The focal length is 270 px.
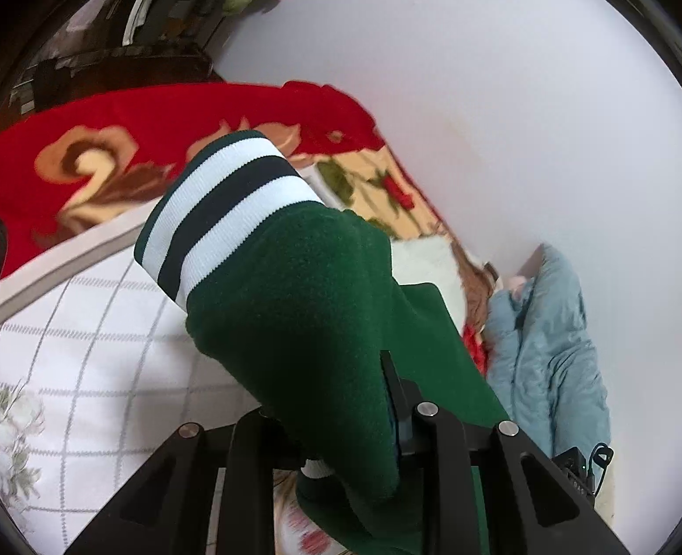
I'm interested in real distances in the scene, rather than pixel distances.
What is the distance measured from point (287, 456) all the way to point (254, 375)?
2.8 cm

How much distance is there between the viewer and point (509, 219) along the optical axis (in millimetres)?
897

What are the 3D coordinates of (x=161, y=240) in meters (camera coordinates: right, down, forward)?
(-0.069, -0.015, 0.086)

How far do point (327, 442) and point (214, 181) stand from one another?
0.09 metres

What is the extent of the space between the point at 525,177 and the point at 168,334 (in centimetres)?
113.0

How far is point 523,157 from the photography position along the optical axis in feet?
2.52

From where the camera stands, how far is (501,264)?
988 millimetres

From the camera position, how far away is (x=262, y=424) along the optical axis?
0.238 feet

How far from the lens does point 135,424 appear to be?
0.497 ft

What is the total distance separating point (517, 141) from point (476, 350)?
2.535 feet

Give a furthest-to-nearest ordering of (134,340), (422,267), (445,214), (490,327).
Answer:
(445,214)
(490,327)
(422,267)
(134,340)

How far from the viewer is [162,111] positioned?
0.977 feet

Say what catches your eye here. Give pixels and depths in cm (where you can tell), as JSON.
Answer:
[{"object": "dark green fleece garment", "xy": [301, 297], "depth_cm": 6.8}, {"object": "blue-grey jacket", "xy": [551, 341], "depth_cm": 64.9}, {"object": "red floral blanket", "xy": [125, 134]}, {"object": "white quilted bedspread", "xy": [81, 364]}]

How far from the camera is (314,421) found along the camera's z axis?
6.7cm

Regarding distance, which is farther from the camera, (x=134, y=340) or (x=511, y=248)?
(x=511, y=248)

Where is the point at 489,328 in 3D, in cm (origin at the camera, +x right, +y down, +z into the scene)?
(46.0, 15.4, 73.0)

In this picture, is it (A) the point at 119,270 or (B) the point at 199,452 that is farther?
(A) the point at 119,270

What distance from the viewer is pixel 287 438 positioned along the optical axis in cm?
7.2
